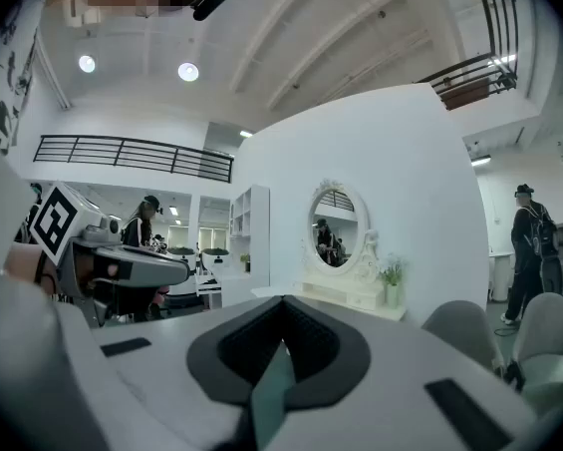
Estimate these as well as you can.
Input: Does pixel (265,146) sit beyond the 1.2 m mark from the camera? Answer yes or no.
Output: Yes
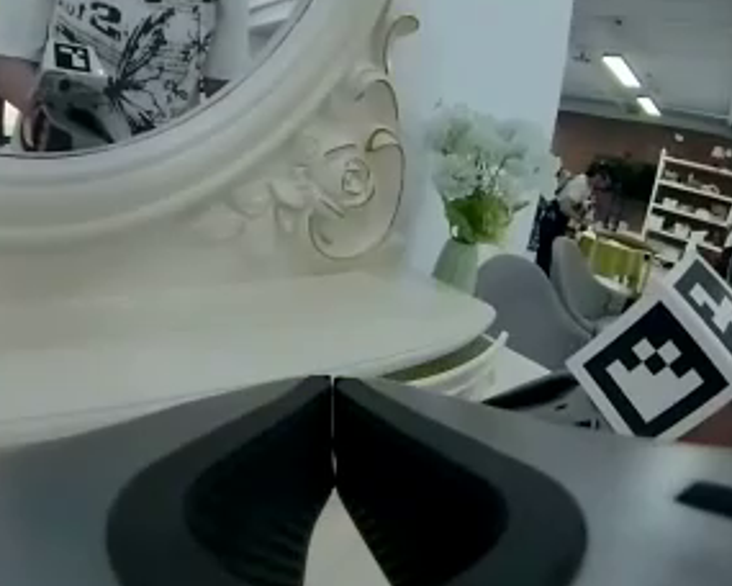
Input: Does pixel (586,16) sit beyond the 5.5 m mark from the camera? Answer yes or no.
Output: No
